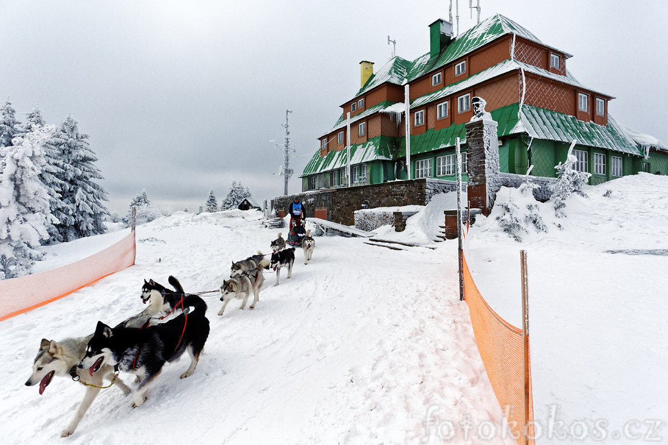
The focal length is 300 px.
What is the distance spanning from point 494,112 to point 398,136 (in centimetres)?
814

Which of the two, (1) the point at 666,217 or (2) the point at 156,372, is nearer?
(2) the point at 156,372

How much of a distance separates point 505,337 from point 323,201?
68.8 feet

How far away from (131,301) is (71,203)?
19516 mm

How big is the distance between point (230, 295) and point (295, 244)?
230 inches

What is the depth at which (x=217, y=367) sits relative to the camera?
384 cm

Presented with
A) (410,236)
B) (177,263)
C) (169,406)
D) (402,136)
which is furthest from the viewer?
(402,136)

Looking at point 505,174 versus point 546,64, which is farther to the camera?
point 546,64

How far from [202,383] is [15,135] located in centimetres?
2461

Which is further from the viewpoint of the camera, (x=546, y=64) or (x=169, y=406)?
(x=546, y=64)

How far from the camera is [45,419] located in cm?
295

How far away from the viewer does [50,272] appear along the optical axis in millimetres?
6113

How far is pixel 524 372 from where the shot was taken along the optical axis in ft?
6.97

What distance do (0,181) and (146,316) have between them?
40.1 feet

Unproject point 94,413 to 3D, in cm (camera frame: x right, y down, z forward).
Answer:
(-240, 191, 300)

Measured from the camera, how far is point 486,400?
296 cm

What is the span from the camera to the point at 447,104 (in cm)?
2080

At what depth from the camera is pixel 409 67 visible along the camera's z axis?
28203mm

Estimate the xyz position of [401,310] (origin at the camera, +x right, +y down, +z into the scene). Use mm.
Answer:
(1267, 1643, 5605)

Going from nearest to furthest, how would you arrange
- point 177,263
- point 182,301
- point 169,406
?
1. point 169,406
2. point 182,301
3. point 177,263

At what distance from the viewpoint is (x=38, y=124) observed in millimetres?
20375

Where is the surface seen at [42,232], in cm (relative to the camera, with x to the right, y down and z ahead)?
(-1067, 36, 1095)

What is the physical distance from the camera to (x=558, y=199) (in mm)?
12414
